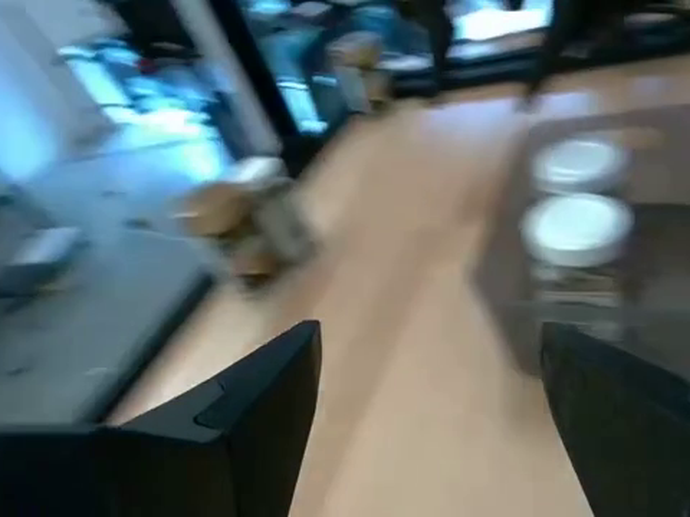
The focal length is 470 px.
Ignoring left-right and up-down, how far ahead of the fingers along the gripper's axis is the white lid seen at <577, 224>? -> roughly 13.4 centimetres
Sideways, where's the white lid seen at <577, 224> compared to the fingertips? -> 9.3 centimetres to the right
